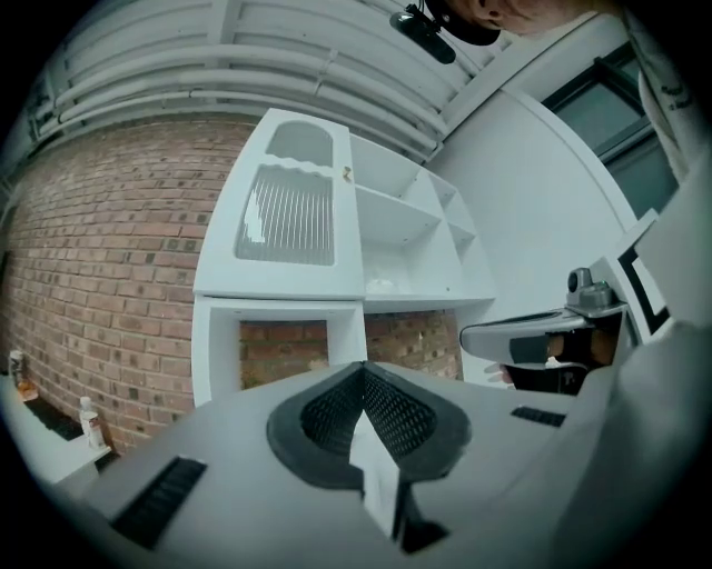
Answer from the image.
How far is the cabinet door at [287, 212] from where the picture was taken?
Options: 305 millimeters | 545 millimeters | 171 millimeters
305 millimeters
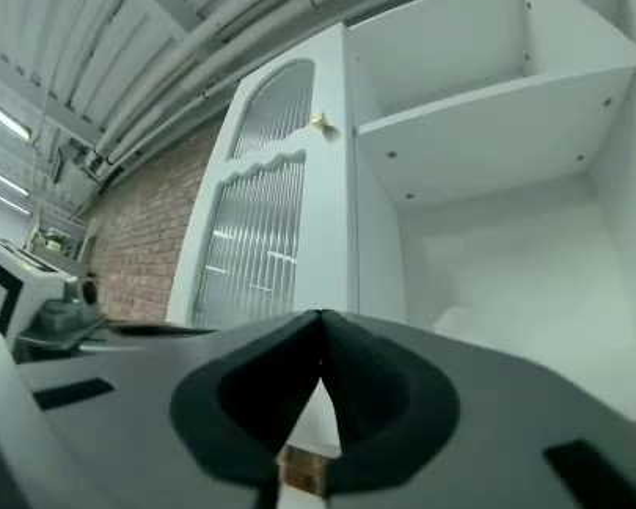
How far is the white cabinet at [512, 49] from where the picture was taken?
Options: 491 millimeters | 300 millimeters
300 millimeters
